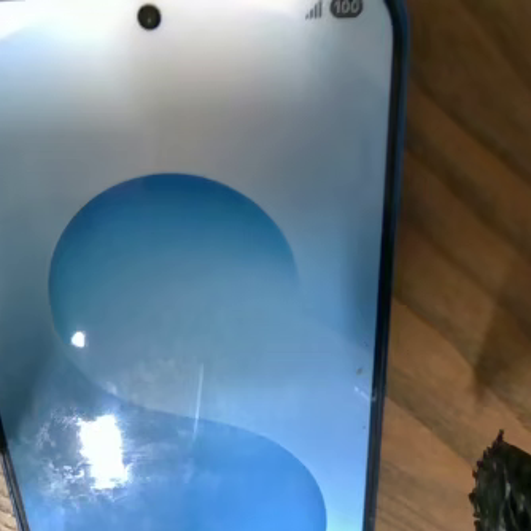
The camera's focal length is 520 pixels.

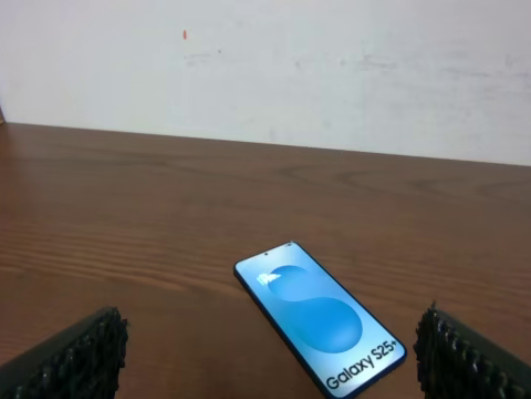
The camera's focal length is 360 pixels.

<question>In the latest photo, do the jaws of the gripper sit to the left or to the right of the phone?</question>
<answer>left</answer>
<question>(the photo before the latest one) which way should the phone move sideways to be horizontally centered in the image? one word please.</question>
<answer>right</answer>
